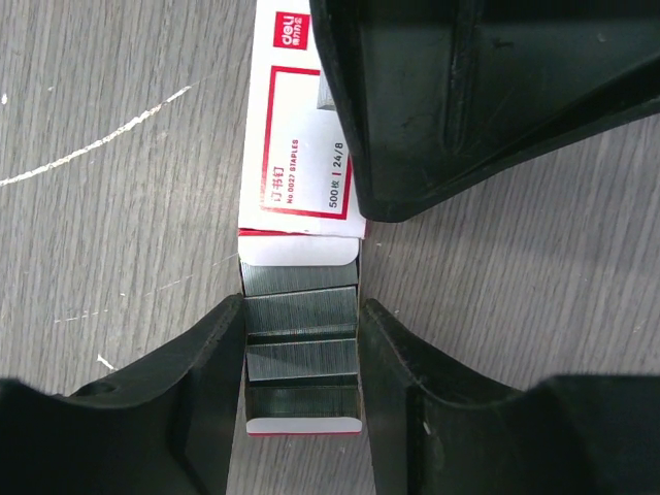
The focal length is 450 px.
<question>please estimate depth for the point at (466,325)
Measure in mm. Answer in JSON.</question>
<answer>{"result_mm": 153}</answer>
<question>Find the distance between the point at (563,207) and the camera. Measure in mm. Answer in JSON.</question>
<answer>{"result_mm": 149}</answer>
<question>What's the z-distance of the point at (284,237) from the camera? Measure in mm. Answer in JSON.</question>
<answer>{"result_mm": 136}</answer>
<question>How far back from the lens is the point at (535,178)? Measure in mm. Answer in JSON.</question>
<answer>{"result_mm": 147}</answer>
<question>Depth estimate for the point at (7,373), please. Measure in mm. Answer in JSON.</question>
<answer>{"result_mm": 152}</answer>
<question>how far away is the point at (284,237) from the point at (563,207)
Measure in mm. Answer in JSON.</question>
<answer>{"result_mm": 92}</answer>
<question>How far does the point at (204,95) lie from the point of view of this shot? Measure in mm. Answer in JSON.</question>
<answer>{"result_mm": 142}</answer>
